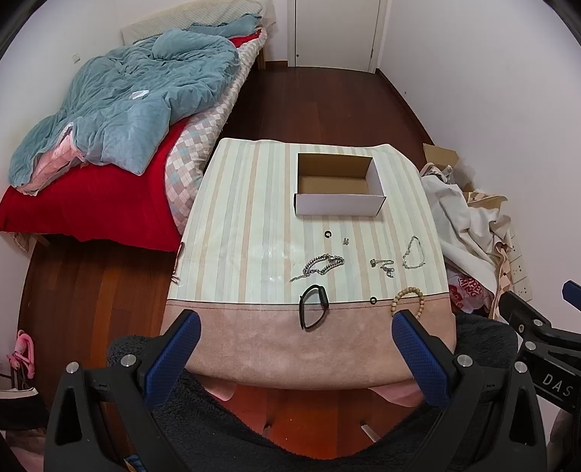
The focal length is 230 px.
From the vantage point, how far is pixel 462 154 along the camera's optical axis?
0.940m

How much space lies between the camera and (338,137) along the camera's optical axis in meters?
1.316

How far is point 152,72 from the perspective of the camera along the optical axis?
2.756 ft

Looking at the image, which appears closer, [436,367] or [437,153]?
[436,367]

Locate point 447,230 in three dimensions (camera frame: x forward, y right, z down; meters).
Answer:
(0.775, 0.622, -0.027)

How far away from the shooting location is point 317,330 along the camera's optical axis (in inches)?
14.66

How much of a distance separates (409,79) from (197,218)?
6.191 ft

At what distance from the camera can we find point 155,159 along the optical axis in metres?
0.516

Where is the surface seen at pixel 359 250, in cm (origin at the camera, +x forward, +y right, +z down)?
(44.8, 13.8, 2.8)

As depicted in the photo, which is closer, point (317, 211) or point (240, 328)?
point (240, 328)

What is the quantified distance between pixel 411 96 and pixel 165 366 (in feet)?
6.600

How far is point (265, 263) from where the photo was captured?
43.6 cm

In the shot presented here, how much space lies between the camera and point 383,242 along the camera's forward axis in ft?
1.498

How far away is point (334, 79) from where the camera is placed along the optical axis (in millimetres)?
1822

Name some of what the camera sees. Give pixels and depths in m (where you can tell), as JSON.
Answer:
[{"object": "table", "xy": [256, 213], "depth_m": 0.492}, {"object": "black band", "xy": [313, 306]}]

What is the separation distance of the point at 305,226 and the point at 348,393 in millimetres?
620

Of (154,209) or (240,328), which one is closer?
(240,328)

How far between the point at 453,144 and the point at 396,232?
3.325 feet
